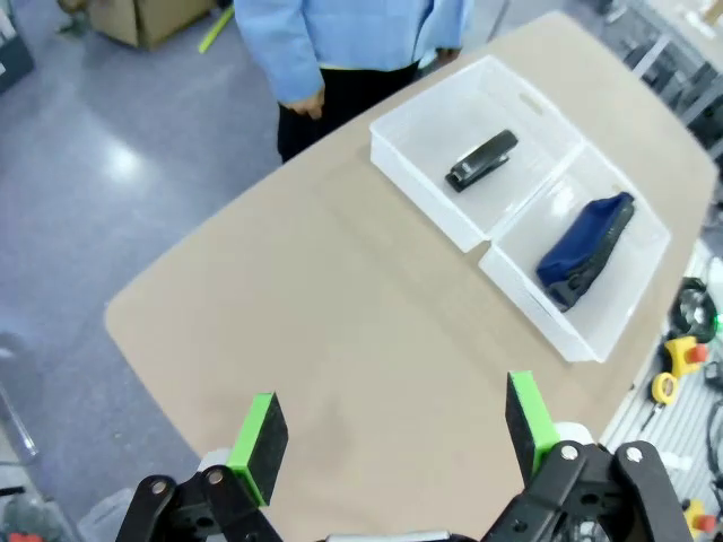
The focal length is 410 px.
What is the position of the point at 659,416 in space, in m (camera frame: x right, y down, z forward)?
(0.612, 0.287, 0.660)

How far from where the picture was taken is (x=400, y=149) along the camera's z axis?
58.6 cm

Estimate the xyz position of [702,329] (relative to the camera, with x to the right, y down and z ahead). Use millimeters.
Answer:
(783, 119, 714)

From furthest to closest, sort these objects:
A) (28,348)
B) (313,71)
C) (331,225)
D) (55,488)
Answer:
(28,348)
(55,488)
(313,71)
(331,225)

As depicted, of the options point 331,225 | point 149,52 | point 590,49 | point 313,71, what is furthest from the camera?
point 149,52

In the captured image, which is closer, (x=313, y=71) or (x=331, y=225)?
(x=331, y=225)

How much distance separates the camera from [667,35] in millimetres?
1506

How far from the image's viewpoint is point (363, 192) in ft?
1.823

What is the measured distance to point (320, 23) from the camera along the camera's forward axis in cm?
59.9

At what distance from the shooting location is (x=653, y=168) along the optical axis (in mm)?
685

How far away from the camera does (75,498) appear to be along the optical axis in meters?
1.052

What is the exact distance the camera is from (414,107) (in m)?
0.542

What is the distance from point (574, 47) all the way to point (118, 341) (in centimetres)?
106.8

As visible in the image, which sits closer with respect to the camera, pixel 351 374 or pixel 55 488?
pixel 351 374

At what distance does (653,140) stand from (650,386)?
1.755ft

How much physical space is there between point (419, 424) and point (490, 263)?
0.222 meters

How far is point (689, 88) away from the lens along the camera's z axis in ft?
7.052

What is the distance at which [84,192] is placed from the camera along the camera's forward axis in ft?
4.726

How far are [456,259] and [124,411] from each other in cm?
126.4

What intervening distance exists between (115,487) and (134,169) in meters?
1.252

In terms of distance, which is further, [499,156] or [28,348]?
[28,348]

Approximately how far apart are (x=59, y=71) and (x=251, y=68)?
1.205 metres

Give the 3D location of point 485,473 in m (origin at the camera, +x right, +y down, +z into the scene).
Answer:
(0.151, 0.245, 0.458)
